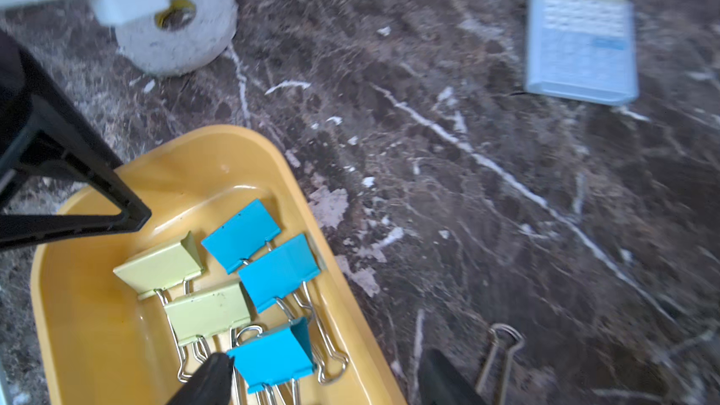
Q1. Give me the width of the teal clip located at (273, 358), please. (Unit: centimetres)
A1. Looks like 3.3 cm.

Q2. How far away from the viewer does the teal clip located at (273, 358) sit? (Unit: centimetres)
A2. Approximately 17.8 cm.

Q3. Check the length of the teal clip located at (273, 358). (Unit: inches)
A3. Looks like 2.0 in.

